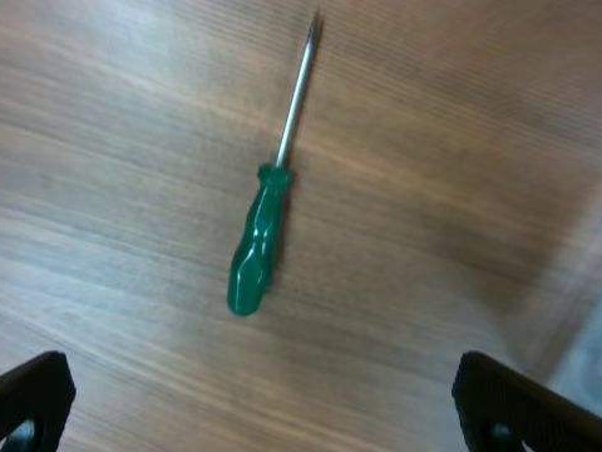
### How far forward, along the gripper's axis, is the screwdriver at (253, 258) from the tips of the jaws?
8.8 centimeters more.

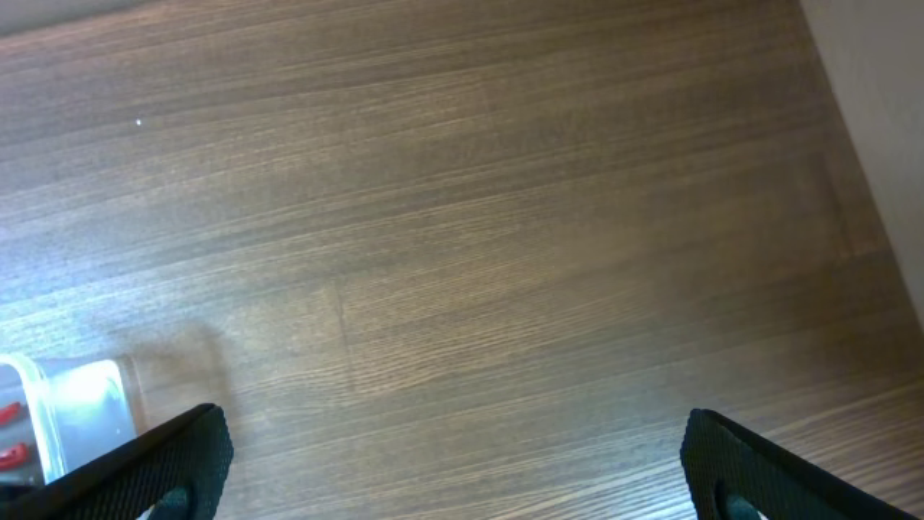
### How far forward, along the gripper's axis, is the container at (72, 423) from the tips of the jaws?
20.7 centimeters more.

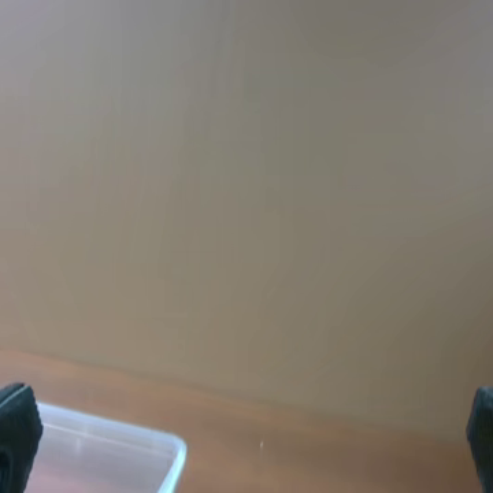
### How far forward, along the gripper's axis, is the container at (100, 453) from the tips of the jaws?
19.1 centimeters more.

